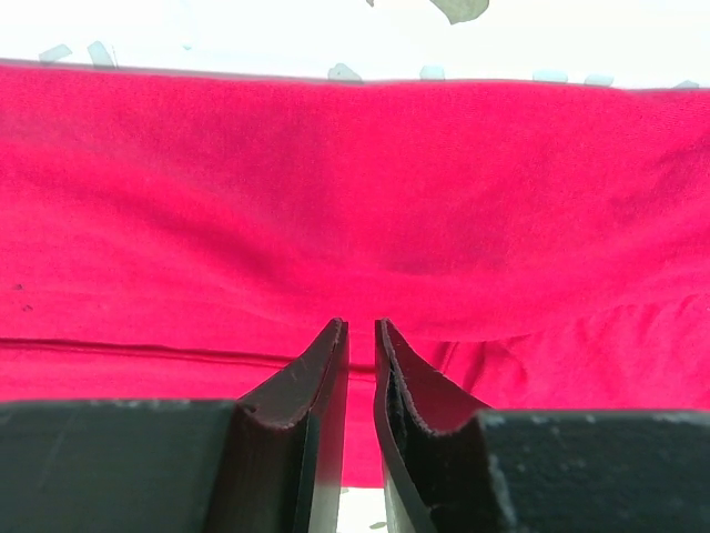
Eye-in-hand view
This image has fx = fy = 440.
How far away does pixel (33, 101) sit from the point where this was shot (metres)? No need to be exact. Tell me briefly. -> 0.13 m or so.
Camera distance of pixel (572, 179) (metres)? No need to be exact. Tell me briefly. -> The camera is 0.16 m from pixel (572, 179).
Pixel (75, 323): how much farther than pixel (32, 408) (metres)? No need to be exact. Tell me briefly. -> Depth difference is 0.15 m.
Identify whichever of pixel (414, 80) and pixel (513, 320) lies farther from the camera. Tell me briefly. -> Pixel (513, 320) is more distant.
